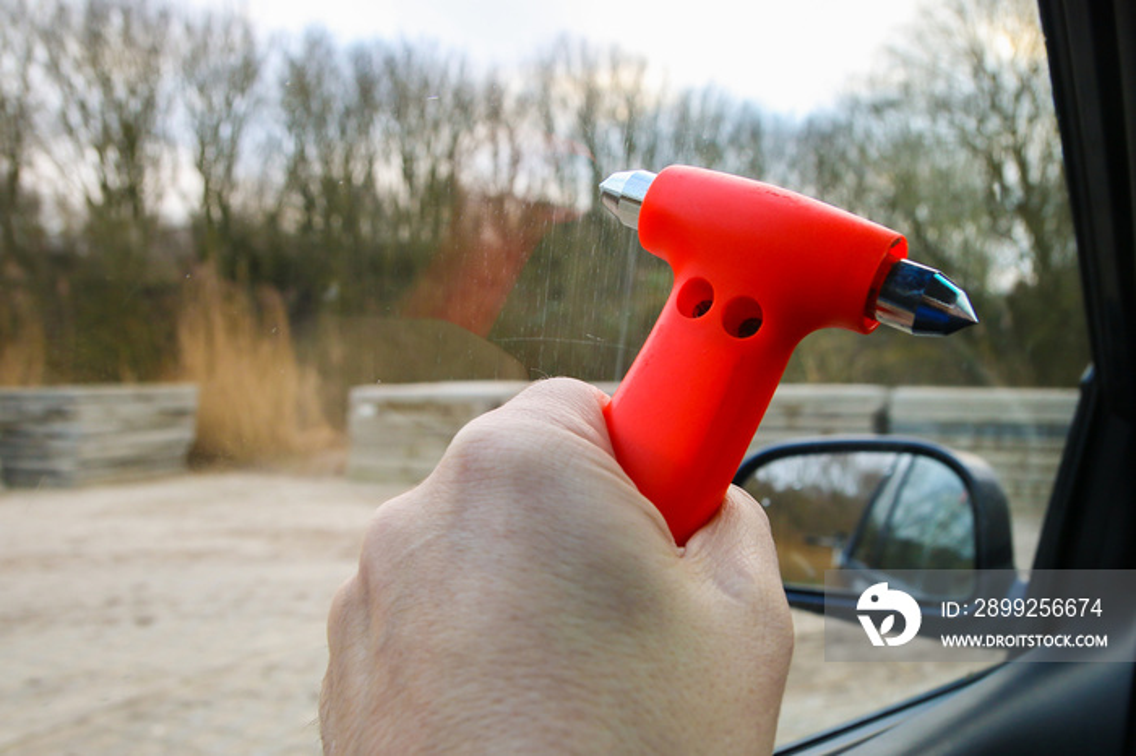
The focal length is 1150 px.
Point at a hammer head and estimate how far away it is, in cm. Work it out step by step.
Position in the image: (757, 250)
Endpoints: (604, 198), (877, 289)
Apparent span = √((877 - 604)² + (289 - 198)²) = 288 px
Real span ≈ 5.7 cm
Depth = focal length · real span / apparent span = 1150 · 5.7 / 288 = 22.8 cm
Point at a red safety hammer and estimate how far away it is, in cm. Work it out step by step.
Position in the image: (744, 318)
Endpoints: (623, 468), (834, 208)
Apparent span = √((834 - 623)² + (468 - 208)²) = 335 px
Real span ≈ 6.6 cm
Depth = focal length · real span / apparent span = 1150 · 6.6 / 335 = 22.7 cm
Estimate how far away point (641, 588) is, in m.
0.202
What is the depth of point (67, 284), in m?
0.301
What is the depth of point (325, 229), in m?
0.329
